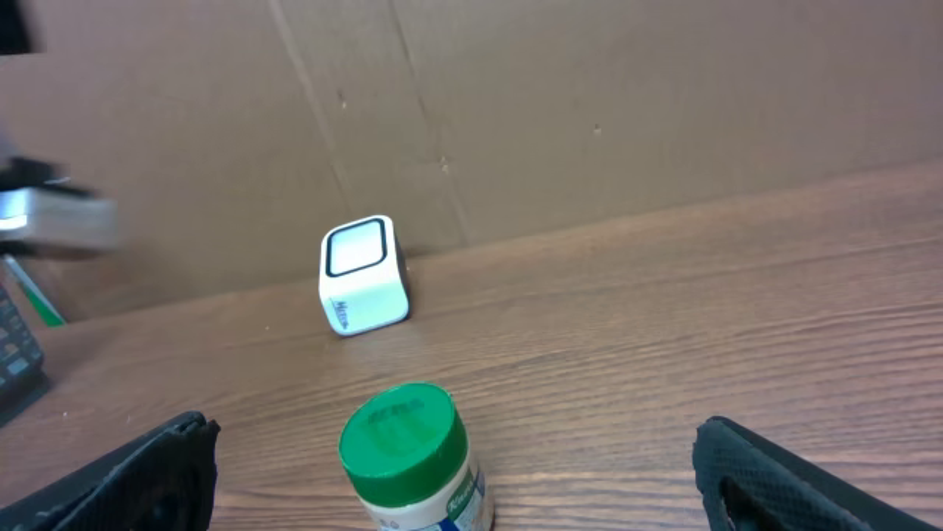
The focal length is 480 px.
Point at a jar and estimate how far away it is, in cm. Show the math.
Pixel: (407, 457)
Edges: (358, 493), (469, 447)
Size in pixels = √((469 - 358)² + (493 - 447)²) = 120 px
Physical size ≈ 6.0 cm
Distance = focal length · physical size / size in pixels = 480 · 6.0 / 120 = 24.0 cm
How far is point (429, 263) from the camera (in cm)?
65.2
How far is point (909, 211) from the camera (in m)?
0.442
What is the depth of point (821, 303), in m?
0.367
